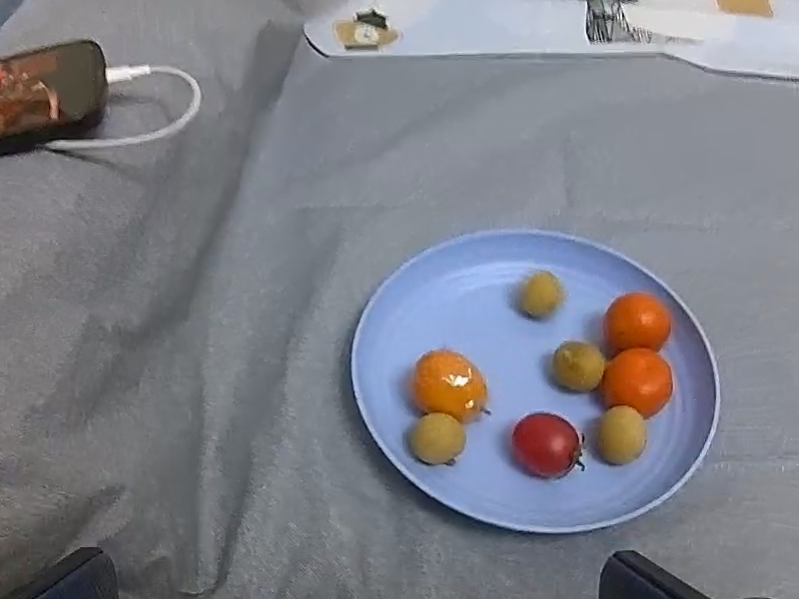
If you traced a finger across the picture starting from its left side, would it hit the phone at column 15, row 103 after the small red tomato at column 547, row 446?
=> no
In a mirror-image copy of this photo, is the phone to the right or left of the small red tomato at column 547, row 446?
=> right
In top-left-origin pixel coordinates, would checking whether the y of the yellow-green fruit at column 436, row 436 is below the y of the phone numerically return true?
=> no
